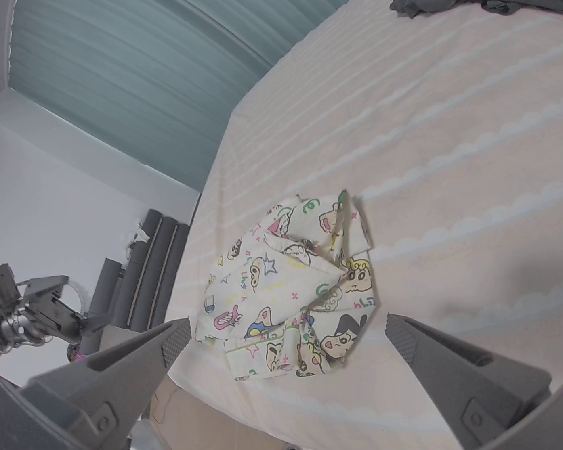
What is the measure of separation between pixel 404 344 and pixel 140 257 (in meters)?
2.206

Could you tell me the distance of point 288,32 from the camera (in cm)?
105.1

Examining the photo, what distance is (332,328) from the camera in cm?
17.7

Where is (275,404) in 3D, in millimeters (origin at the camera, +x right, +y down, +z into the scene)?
(-7, 215, 205)

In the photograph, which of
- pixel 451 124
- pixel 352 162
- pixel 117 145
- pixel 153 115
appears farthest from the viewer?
pixel 117 145

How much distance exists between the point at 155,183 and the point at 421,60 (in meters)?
2.488

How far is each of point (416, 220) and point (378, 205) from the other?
5.0 cm

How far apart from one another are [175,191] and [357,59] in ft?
7.699

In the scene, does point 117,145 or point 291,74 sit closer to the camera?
point 291,74

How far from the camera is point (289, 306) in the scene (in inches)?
8.55

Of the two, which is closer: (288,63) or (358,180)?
(358,180)

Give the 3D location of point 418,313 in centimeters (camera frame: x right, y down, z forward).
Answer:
(11.4, 7.5, 14.9)

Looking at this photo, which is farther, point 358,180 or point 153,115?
point 153,115

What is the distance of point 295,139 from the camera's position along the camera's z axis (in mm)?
436

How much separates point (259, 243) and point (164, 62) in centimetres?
177.4

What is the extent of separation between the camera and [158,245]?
1910 mm

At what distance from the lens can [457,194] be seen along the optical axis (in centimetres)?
15.7

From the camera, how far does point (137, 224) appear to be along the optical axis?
6.185 feet

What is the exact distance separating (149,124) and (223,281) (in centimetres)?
204.3

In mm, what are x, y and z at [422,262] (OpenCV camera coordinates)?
(126, 34, 163)

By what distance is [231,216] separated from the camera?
51.9cm

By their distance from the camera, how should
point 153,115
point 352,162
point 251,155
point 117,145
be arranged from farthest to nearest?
1. point 117,145
2. point 153,115
3. point 251,155
4. point 352,162

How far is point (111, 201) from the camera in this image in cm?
173.6
